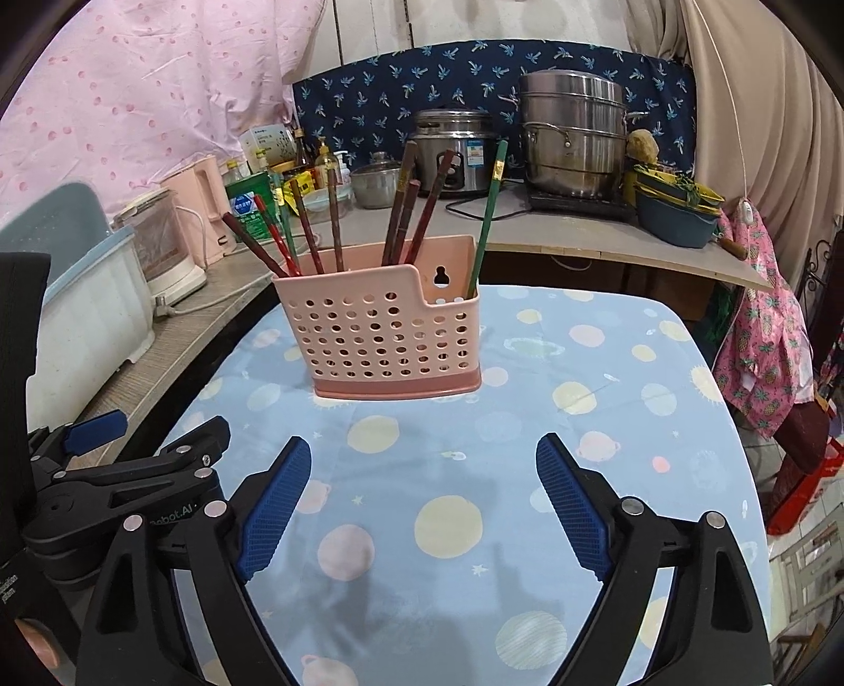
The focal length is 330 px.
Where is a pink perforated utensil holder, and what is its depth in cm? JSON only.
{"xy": [376, 332], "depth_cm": 29.0}
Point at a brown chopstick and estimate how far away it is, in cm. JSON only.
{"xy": [409, 158], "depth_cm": 19.7}
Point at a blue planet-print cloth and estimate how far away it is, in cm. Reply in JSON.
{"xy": [423, 563], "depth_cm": 20.5}
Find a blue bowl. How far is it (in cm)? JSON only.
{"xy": [681, 227], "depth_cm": 50.9}
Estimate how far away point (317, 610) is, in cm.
17.7
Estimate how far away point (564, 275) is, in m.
0.635
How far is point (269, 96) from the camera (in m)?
0.782
